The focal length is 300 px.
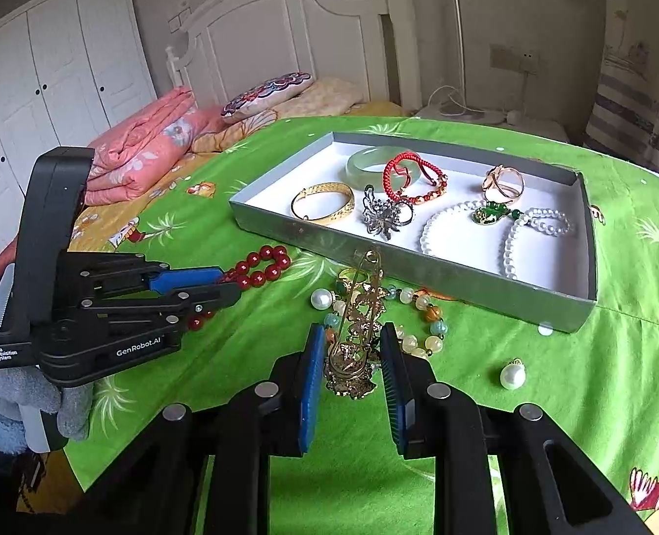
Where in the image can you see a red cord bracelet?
(410, 176)

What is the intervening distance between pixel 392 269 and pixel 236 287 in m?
0.109

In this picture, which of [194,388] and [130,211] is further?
[130,211]

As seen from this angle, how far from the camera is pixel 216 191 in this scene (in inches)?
14.03

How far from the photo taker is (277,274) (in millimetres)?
220

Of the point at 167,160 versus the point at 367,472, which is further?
the point at 167,160

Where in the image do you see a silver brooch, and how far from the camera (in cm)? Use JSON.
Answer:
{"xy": [386, 215], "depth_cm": 23.1}

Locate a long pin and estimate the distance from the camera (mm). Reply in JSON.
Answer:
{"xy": [356, 328], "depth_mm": 124}

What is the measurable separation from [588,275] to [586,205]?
3.07 inches

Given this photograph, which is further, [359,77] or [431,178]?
[359,77]

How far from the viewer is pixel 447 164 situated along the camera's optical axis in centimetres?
28.4

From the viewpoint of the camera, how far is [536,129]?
68.2 centimetres

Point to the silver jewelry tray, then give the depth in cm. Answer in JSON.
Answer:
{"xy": [447, 269], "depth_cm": 16.2}

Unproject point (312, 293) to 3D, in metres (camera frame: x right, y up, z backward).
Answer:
(-0.011, -0.017, -0.193)

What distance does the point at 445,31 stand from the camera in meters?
0.736

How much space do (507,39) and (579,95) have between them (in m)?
0.306

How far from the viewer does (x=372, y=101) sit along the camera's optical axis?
1010 millimetres

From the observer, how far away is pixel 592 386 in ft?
0.360

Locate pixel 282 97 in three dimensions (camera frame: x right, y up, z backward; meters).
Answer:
(-0.168, 0.579, -0.912)

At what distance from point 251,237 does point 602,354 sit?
287 millimetres

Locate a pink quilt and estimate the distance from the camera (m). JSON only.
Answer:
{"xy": [148, 141], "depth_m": 0.913}

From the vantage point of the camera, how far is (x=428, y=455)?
63 millimetres
